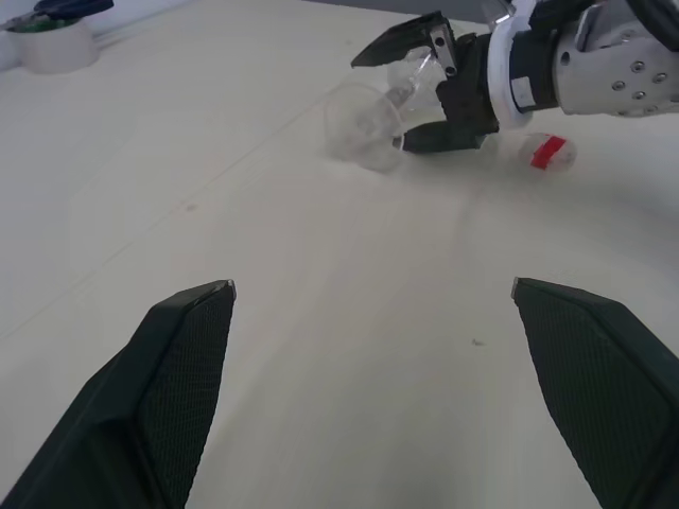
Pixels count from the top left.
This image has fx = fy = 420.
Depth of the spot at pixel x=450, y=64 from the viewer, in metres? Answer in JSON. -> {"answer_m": 0.267}
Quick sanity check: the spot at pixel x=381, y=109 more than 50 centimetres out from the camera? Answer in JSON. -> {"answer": false}
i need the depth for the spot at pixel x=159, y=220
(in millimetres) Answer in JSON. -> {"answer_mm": 291}
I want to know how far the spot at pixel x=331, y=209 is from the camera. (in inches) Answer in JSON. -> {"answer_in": 11.7}
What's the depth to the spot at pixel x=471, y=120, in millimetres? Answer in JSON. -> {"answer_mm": 280}
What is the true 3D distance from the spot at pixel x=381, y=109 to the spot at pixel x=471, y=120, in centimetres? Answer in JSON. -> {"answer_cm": 7.3}
